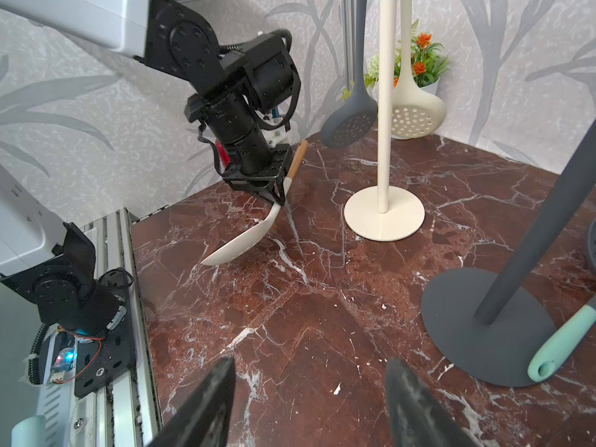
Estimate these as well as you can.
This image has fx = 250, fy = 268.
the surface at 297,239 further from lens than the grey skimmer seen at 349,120 yep
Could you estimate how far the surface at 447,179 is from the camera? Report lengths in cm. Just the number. 48
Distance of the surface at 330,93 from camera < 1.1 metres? yep
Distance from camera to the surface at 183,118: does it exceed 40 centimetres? yep
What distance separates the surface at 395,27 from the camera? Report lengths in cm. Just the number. 29
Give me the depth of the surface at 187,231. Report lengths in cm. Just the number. 53
